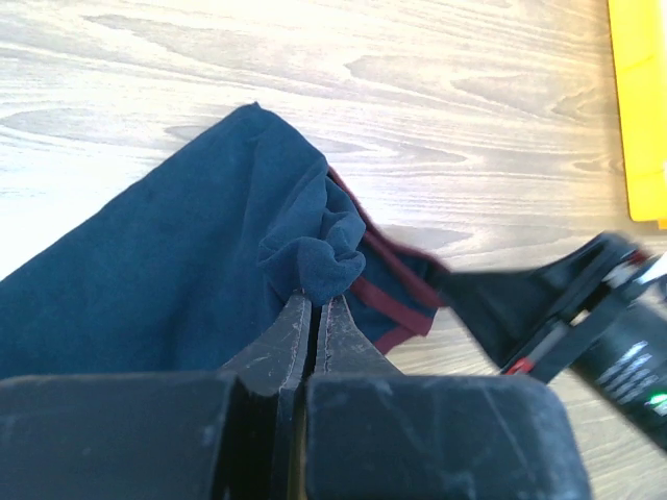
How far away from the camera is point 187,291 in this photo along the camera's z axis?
0.835 ft

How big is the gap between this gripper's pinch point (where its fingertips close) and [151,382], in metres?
0.12

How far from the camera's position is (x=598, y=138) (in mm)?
456

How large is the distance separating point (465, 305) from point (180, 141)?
0.758 feet

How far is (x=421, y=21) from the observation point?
0.38m

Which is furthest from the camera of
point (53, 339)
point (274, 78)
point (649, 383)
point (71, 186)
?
point (274, 78)

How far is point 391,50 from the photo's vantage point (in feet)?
1.18

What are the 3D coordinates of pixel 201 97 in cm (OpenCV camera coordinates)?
(-9.8, -11.6, 29.6)

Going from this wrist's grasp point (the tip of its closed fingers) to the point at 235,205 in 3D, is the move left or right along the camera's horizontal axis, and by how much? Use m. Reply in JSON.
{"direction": "left", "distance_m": 0.060}

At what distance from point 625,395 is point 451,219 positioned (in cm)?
20.3

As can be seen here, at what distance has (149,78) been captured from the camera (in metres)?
0.28

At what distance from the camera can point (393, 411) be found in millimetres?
33

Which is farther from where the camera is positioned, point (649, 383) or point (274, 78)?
point (274, 78)

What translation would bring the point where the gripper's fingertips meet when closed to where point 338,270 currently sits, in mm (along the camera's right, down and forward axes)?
(6, -11, -11)

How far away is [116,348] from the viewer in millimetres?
239

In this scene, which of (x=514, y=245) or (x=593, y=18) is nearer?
(x=514, y=245)

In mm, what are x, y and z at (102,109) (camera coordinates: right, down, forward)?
(-157, -98, 271)

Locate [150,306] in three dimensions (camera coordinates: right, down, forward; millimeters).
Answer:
(-112, 31, 246)

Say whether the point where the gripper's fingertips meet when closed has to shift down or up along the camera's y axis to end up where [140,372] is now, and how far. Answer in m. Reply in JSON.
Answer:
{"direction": "down", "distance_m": 0.054}

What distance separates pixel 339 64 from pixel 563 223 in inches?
11.12

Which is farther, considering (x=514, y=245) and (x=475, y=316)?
(x=514, y=245)

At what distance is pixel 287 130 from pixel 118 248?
5.27 inches

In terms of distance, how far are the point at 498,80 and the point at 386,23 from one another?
131 millimetres

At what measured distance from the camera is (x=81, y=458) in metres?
0.03

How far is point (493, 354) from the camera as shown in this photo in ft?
0.85

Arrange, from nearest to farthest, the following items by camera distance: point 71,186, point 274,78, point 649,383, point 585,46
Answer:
point 649,383
point 71,186
point 274,78
point 585,46

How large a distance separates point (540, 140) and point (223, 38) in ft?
1.06
